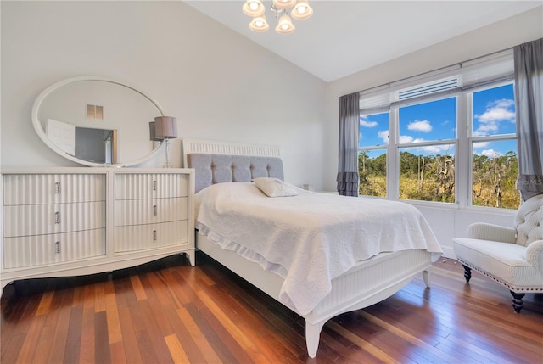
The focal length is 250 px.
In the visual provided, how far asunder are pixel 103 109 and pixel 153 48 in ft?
2.97

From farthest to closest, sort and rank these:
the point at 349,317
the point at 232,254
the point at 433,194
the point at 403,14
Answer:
the point at 433,194
the point at 403,14
the point at 232,254
the point at 349,317

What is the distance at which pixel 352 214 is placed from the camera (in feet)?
5.42

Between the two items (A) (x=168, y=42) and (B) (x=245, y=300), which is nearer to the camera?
(B) (x=245, y=300)

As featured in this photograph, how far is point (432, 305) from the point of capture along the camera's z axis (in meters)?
1.91

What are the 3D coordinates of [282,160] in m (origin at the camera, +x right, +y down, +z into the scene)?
(0.18, -0.34, 4.03)

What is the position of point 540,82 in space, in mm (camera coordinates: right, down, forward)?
(2533, -934, 2359)

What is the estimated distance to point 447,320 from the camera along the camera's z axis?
5.58 ft

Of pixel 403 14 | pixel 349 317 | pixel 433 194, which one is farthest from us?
pixel 433 194

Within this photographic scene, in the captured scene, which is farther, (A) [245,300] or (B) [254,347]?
(A) [245,300]

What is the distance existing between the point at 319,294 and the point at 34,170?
2276 millimetres

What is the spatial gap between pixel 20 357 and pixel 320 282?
162 centimetres

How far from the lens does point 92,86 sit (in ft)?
8.32

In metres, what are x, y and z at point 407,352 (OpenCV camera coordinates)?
(0.76, 0.95, 1.39)

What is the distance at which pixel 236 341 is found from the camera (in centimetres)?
147

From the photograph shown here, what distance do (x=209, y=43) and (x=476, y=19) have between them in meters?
3.06

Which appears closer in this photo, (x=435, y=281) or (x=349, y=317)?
(x=349, y=317)

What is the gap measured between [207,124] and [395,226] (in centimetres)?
251

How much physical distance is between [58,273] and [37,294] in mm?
203

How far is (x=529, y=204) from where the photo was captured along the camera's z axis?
7.41ft

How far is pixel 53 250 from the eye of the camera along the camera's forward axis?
2066 mm

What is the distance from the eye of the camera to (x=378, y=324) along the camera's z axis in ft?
5.44

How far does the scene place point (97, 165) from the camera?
8.29 ft
